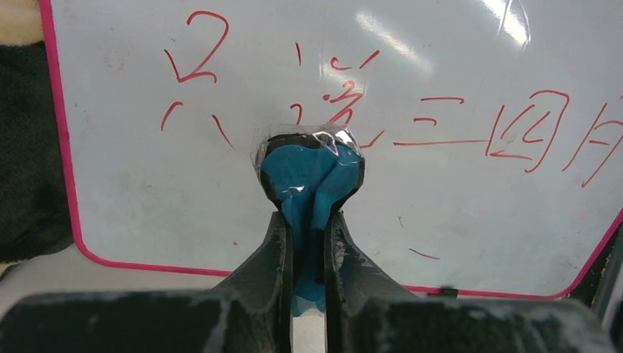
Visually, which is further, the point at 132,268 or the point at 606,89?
the point at 132,268

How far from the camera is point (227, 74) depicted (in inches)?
8.86

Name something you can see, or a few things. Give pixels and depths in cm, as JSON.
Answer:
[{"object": "blue wiper", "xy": [308, 172], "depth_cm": 11.8}]

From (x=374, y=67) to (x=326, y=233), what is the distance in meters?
0.142

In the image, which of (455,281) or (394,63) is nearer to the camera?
(394,63)

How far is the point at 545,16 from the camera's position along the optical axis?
0.217m

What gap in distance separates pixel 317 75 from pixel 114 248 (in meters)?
0.196

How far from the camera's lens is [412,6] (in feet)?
0.694

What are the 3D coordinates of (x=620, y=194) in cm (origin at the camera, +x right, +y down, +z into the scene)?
(23.9, 1.4, 28.5)

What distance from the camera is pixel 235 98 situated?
0.232m

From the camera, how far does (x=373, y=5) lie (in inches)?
8.29

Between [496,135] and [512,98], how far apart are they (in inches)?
1.03

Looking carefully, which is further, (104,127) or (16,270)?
(16,270)

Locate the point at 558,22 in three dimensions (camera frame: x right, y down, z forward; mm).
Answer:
(147, -92, 219)

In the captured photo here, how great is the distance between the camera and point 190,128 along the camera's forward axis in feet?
0.786

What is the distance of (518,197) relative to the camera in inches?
11.02

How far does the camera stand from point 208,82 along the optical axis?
0.227m

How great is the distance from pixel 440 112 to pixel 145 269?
257 millimetres
